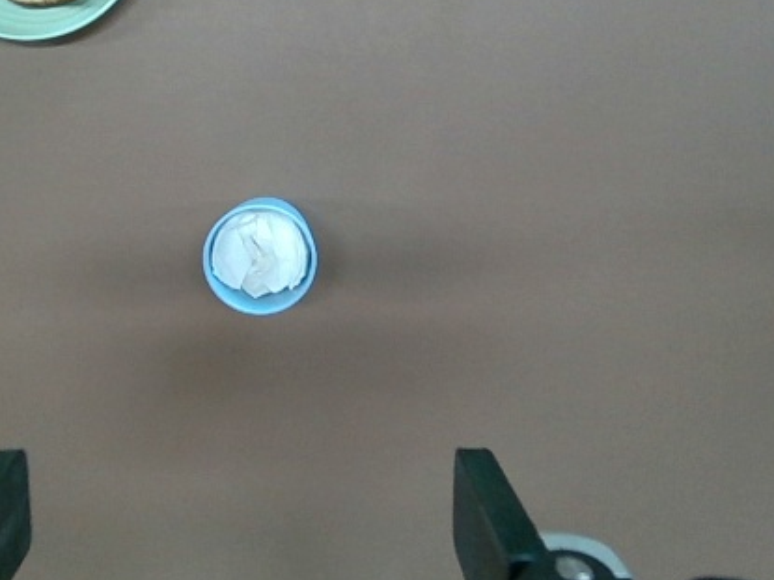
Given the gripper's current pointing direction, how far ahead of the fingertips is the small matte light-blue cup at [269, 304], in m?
About 0.350 m
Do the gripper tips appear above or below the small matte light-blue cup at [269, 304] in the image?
Below
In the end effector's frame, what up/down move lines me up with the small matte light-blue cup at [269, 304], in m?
Down: 0.049 m
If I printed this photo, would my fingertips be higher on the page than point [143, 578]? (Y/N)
Y
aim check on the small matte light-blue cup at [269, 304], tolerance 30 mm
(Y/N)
N
